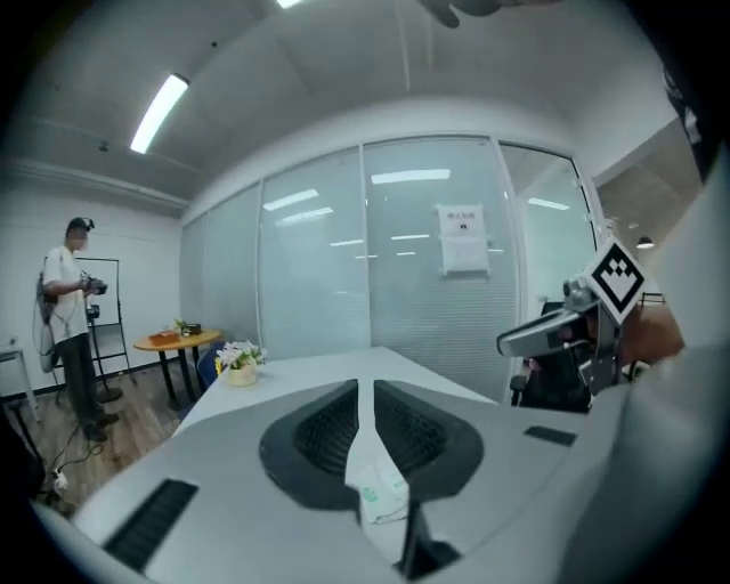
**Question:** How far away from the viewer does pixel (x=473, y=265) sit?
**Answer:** 106.0 cm

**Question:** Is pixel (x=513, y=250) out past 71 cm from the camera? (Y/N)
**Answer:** Y

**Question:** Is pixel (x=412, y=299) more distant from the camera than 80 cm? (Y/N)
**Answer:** Y

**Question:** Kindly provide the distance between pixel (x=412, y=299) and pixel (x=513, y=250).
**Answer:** 82.8 cm

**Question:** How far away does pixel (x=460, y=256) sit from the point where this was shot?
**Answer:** 108.2 cm

